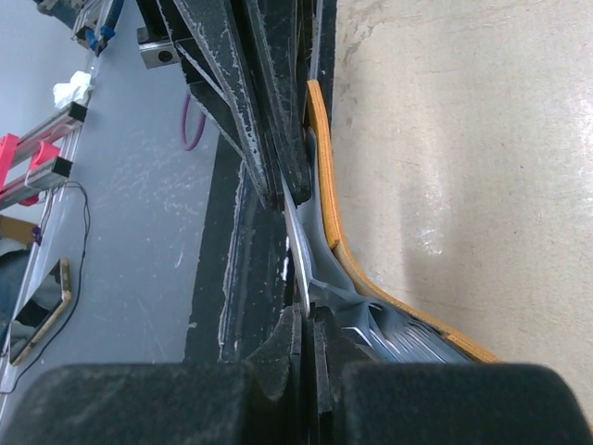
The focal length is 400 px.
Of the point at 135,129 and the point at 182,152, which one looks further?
the point at 135,129

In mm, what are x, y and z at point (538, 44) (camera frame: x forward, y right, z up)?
(246, 153, 112)

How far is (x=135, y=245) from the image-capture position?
19.04 inches

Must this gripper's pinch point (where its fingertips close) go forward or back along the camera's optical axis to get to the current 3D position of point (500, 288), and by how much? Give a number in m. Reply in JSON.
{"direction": "forward", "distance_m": 0.072}

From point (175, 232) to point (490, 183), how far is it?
1.042ft

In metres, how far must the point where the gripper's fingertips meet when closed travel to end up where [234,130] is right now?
0.074

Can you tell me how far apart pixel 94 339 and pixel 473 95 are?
0.474m

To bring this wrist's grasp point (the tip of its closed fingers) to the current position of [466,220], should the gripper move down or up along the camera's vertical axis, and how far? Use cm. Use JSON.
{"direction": "up", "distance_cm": 3.0}

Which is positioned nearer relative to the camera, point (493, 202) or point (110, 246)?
point (493, 202)

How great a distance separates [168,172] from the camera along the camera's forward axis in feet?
1.589

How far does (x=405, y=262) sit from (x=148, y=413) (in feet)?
0.805

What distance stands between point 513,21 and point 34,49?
105.45 inches

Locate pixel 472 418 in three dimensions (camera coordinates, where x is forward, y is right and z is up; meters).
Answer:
(0.031, 0.014, -0.015)

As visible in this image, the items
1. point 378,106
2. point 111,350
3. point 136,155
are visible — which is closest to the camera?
point 378,106

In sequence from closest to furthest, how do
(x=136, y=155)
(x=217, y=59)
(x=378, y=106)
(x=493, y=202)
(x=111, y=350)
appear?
(x=217, y=59), (x=493, y=202), (x=378, y=106), (x=111, y=350), (x=136, y=155)

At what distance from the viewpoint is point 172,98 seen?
1.751 ft

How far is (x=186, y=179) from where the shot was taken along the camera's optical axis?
0.453 meters

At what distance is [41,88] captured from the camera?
2.267m

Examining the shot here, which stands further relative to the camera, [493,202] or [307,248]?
[493,202]

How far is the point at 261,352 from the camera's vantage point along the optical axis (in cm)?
9.6

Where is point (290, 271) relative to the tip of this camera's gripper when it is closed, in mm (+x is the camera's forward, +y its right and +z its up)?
(172, -9, -10)

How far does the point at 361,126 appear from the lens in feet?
1.058

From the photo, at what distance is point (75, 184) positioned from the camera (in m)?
0.667

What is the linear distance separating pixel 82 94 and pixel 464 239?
742mm

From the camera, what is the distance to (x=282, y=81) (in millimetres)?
132

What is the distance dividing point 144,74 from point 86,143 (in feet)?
0.559

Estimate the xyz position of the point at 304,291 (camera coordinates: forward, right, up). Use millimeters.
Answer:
(134, 3, -23)
